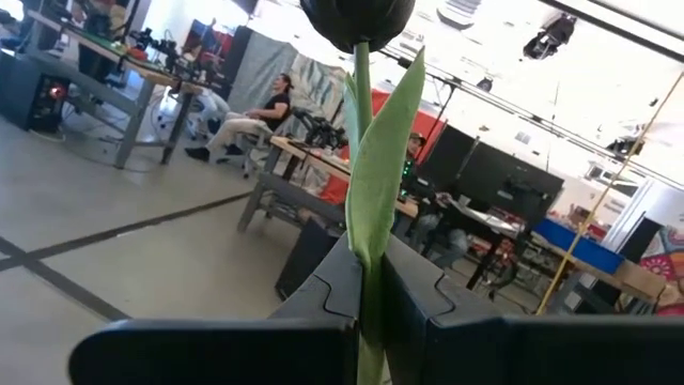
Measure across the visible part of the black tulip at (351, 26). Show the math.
Actual size ≈ 2.8 cm
Edges: (313, 26), (404, 26)
Size in pixels = 404 - 313 = 91 px
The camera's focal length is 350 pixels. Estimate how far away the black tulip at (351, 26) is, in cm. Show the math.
Depth = focal length * actual size / size in pixels = 350 * 2.8 / 91 = 10.8 cm
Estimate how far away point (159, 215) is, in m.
2.452
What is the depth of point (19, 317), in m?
1.296
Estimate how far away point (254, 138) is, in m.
4.291
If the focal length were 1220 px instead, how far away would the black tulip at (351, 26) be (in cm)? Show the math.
Depth = focal length * actual size / size in pixels = 1220 * 2.8 / 91 = 37.5 cm
